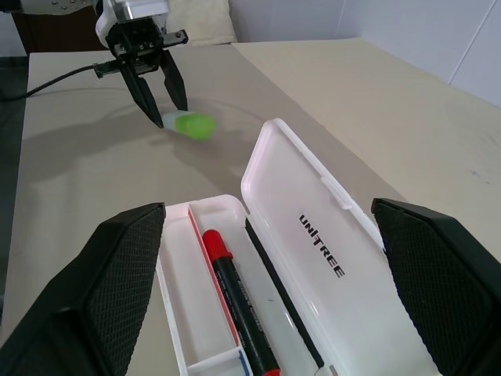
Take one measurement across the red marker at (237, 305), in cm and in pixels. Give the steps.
Actual size: about 1.6 cm
Edge pixels: (229, 309), (249, 300)
Apparent size = sqrt((249 - 229)^2 + (309 - 300)^2) = 22 px
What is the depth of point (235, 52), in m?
0.695
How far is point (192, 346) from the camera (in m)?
0.215
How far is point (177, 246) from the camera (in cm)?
27.2
